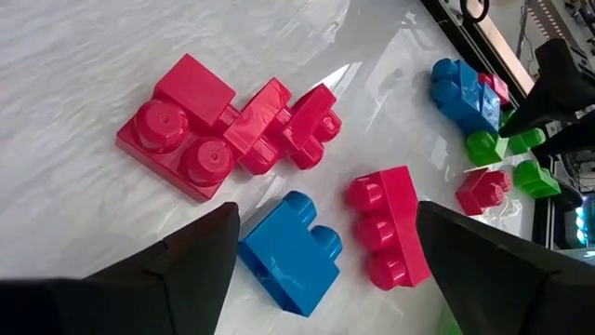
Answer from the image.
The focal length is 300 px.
Q: Which direction, right or left as seen in the image, should the red two-stud block at x=187, y=135 be nudged to get it closer to the blue block at x=288, y=254?
1) right
2) left
A: 1
Q: In pixel coordinates, is x of the red two-stud block at x=187, y=135 minus x of the blue block at x=288, y=254 negative or positive?
1) negative
2) positive
A: 1
Q: If y coordinates were measured upward from the bottom edge of the photo, which of the blue block at x=288, y=254 or the red two-stud block at x=187, y=135 would have the smaller y?
1) the blue block
2) the red two-stud block
A: 1
Q: Suppose a haze effect is added that grows stronger toward the top of the picture; which of the red two-stud block at x=187, y=135 or the blue block at x=288, y=254 looks hazier?
1) the red two-stud block
2) the blue block
A: 1
